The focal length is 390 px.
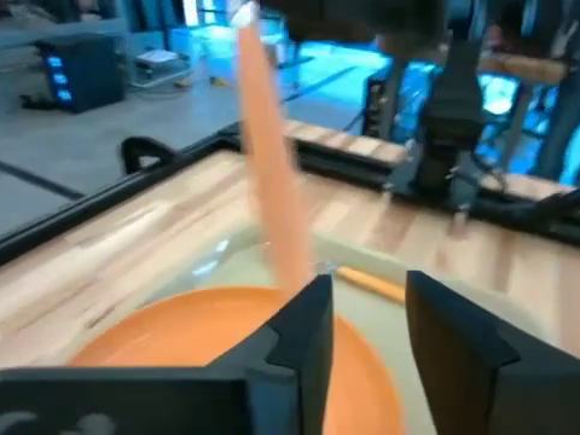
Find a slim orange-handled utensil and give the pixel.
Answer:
(270, 169)

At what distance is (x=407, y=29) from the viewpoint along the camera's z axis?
0.147 m

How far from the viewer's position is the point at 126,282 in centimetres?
41.9

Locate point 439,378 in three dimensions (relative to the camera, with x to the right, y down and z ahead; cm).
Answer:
(3.1, 3.3, 7.7)

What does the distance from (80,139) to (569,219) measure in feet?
9.437

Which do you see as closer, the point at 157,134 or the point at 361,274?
the point at 361,274

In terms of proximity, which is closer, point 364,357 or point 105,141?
point 364,357

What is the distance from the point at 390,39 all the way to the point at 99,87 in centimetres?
349.4

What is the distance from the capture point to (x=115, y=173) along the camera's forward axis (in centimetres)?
234.3

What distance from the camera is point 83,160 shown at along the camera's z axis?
2.484 meters

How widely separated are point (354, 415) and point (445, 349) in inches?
9.55

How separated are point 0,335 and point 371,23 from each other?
1.302 feet

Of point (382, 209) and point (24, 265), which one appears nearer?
point (24, 265)

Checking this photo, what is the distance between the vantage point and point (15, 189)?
2217mm

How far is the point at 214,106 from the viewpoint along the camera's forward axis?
3.294 meters

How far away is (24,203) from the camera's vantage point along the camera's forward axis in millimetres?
2095

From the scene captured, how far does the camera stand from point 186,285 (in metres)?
0.413

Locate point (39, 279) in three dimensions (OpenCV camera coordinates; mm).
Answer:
(-253, 63, 423)
